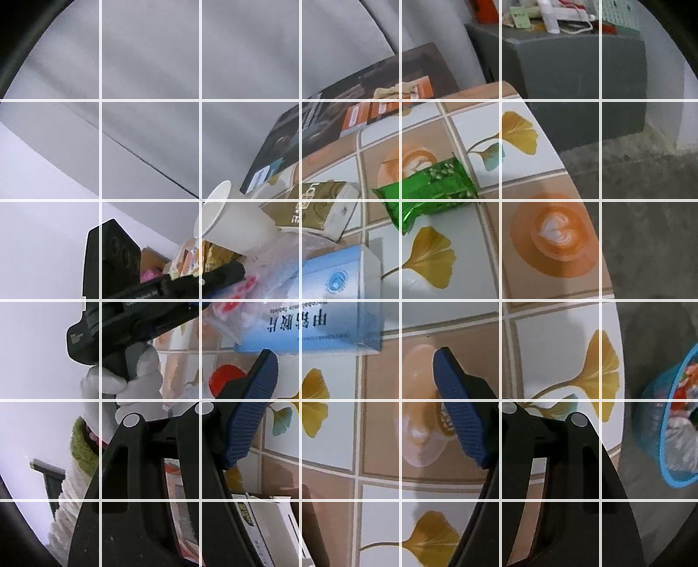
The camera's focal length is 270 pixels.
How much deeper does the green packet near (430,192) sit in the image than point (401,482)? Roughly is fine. By about 5 cm.
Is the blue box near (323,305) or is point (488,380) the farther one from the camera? It would be the blue box near (323,305).
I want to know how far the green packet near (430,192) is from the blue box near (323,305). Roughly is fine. Close to 11 cm.
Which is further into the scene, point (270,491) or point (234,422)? That would be point (270,491).
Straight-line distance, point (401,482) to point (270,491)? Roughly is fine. They're about 13 cm apart.
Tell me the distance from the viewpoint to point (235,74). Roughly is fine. 64 cm, roughly.
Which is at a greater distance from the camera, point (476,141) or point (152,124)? I think point (152,124).
